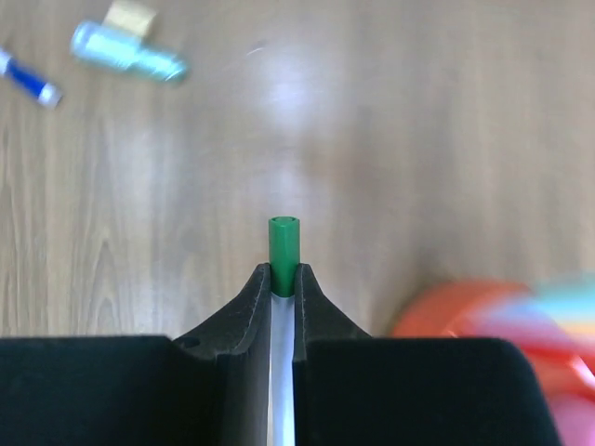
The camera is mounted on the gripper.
Looking at this picture, how long is the green-capped marker seen at (284, 228) (cm)? A rough figure will do. Number only. Answer: 3
Which of the green-capped marker seen at (284, 228) and the tan eraser is at the greater distance from the camera? Answer: tan eraser
What does the green-capped marker seen at (284, 228) measure across (cm)? A rough figure will do. Number only. Answer: 1
